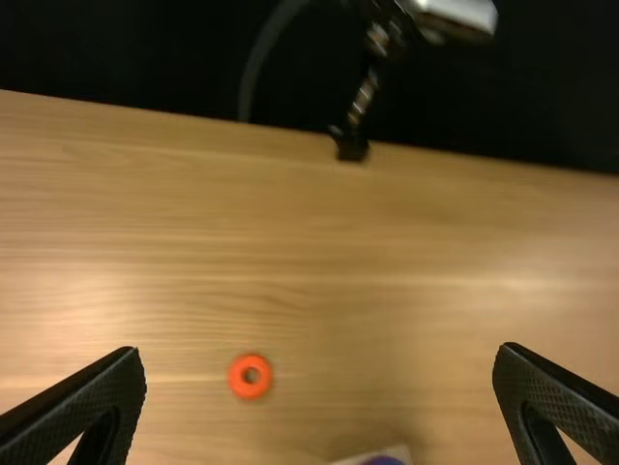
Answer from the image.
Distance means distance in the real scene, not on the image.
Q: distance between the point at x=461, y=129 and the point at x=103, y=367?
31.1 inches
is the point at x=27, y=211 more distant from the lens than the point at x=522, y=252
no
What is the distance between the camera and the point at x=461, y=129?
29.4 inches
